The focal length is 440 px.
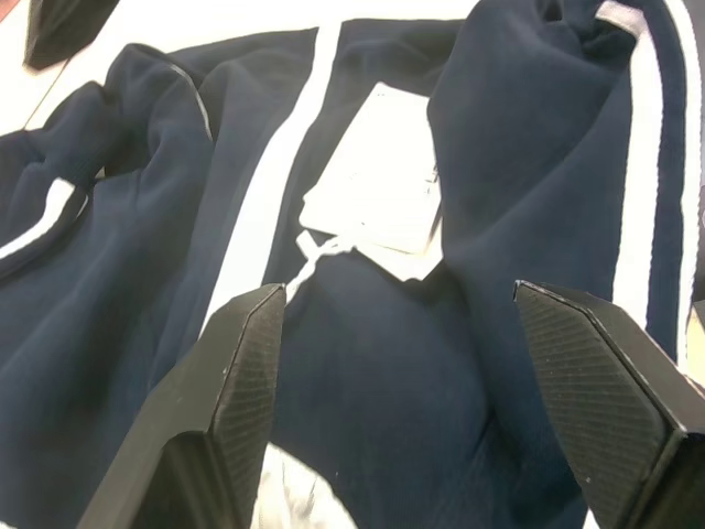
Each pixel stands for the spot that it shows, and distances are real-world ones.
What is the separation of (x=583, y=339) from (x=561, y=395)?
13 mm

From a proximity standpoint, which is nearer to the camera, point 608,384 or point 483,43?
point 608,384

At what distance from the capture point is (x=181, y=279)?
176 mm

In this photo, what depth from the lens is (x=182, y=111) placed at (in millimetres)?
209

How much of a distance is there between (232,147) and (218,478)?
16.6 cm

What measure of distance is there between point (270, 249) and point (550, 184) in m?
0.103

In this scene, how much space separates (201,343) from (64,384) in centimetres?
10.3

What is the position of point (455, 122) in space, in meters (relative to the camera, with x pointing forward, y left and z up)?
(0.176, -0.042, 0.058)

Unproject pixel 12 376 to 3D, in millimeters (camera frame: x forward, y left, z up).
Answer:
(139, 110, -36)

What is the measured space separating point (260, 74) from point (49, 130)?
4.30 inches

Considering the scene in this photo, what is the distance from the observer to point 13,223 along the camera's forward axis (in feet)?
0.660

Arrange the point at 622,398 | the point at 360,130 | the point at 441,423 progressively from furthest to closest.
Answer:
the point at 360,130 > the point at 441,423 > the point at 622,398

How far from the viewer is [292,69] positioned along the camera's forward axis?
236mm

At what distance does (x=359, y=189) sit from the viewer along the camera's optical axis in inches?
7.35

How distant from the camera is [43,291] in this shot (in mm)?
182

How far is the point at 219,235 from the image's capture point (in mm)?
174

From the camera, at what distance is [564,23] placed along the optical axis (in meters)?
0.182

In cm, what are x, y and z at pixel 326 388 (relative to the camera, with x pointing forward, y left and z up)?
(14.4, 0.9, -4.0)

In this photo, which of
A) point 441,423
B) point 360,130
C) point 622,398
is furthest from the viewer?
point 360,130

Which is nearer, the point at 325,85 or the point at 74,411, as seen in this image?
the point at 74,411

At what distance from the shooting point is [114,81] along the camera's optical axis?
22.0 centimetres

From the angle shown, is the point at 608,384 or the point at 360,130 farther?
the point at 360,130

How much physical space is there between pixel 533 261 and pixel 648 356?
72 millimetres
